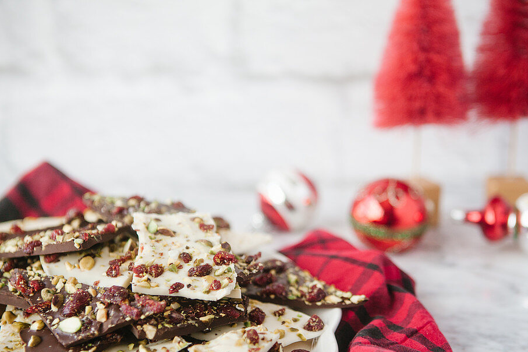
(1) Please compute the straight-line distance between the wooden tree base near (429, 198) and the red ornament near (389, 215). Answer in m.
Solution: 0.105 meters
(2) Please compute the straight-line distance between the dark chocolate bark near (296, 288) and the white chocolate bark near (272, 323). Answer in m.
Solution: 0.039 meters
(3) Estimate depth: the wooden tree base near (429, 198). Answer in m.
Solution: 0.621 meters
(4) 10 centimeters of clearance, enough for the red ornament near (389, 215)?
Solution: Yep
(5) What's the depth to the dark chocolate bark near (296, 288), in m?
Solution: 0.425 meters
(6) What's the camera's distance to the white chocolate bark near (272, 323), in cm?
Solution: 39.3 centimeters
